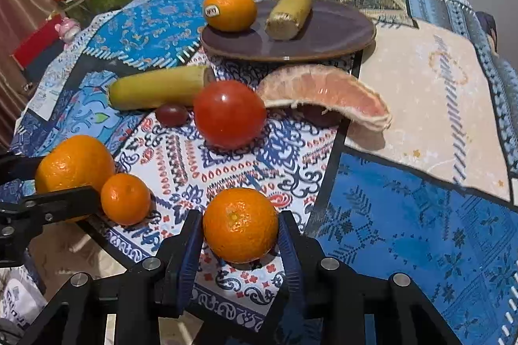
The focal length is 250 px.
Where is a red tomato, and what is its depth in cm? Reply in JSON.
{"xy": [230, 115], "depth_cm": 14.9}
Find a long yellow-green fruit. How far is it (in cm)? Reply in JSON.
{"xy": [147, 90], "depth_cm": 20.0}
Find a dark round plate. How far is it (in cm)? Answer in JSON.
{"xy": [336, 30], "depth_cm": 22.9}
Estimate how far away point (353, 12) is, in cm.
23.2
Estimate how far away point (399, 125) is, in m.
0.157
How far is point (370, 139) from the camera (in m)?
0.155
